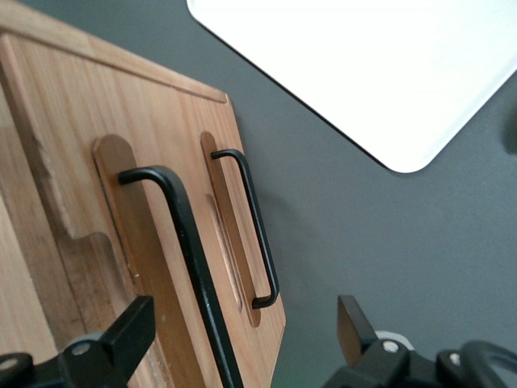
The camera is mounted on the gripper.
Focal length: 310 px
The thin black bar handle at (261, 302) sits 32.5 centimetres from the camera.
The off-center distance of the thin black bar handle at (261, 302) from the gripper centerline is 0.8 centimetres right.
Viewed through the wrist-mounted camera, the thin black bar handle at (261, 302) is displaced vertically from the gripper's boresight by 8.1 centimetres down.
